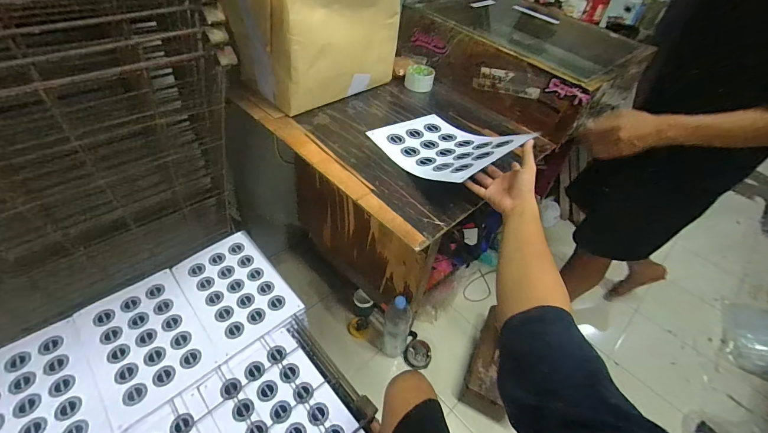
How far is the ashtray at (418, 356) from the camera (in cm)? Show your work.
Opposite edges: (417, 339), (417, 370)
Physical span ≈ 11.3 cm
Apparent span = 370 − 339 = 31 px
Focal length ≈ 340 px
Distance from the camera = focal length × physical span ÷ apparent span = 340 × 11.3 ÷ 31 = 123.9 cm
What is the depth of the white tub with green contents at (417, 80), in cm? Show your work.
Opposite edges: (404, 78), (434, 78)
Physical span ≈ 8.7 cm
Apparent span = 434 − 404 = 30 px
Distance from the camera = focal length × physical span ÷ apparent span = 340 × 8.7 ÷ 30 = 98.6 cm
